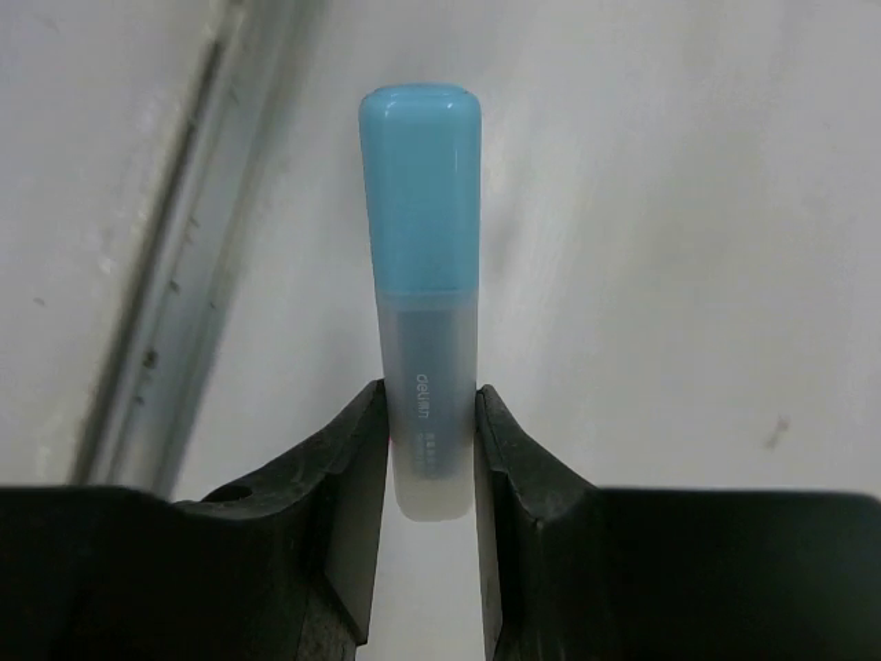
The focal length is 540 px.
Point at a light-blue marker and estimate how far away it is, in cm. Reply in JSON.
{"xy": [420, 130], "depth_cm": 10.0}
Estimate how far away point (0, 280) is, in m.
0.32
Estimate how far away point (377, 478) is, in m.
0.12
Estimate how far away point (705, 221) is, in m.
0.39
